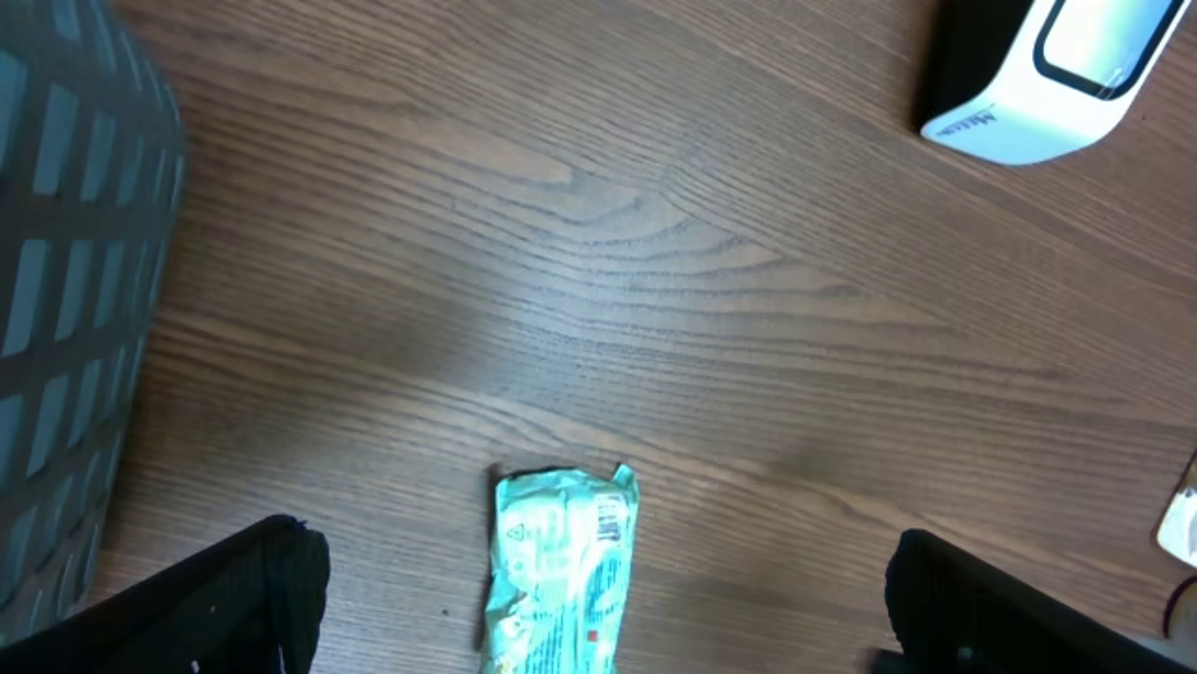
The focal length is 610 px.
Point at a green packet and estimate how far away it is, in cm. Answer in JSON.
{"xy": [563, 542], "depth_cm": 30.4}
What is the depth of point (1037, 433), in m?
0.419
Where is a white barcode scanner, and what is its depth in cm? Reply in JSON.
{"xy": [1044, 62], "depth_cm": 29.9}
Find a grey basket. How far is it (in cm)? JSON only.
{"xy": [94, 161], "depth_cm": 15.7}
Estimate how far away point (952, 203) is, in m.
0.375
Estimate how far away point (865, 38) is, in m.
0.344
